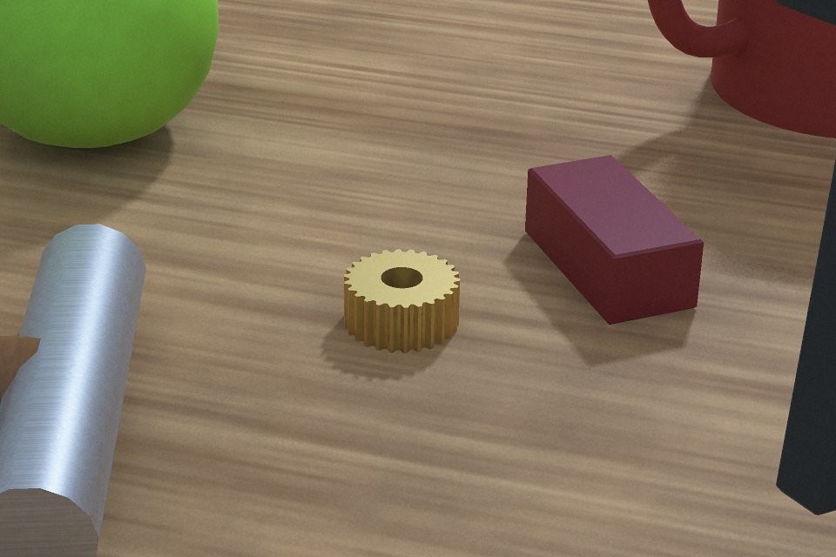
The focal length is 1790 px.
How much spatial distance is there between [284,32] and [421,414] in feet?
0.786

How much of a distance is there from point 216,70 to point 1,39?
10.8 centimetres

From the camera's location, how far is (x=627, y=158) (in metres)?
0.548

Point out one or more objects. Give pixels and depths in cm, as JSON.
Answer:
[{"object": "block", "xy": [613, 238], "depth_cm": 46.1}]

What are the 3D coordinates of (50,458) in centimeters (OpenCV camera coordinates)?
(-7.5, 3.7, 36.7)

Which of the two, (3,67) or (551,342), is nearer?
(551,342)

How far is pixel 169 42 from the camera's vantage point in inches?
20.27

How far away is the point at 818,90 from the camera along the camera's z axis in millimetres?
557

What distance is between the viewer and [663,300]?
466mm

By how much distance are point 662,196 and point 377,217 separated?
8.5 centimetres

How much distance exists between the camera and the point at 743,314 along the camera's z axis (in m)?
0.470

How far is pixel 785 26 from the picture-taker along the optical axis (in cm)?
55.3

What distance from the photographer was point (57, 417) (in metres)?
0.379

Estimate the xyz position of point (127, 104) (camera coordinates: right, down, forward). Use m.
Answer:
(-0.084, -0.050, 0.517)

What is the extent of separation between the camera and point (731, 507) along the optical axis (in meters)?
0.398

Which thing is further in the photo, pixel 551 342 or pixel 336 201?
pixel 336 201

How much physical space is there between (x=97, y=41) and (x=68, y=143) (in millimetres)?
40

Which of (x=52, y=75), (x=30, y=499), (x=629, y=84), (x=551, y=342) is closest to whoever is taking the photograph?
(x=30, y=499)
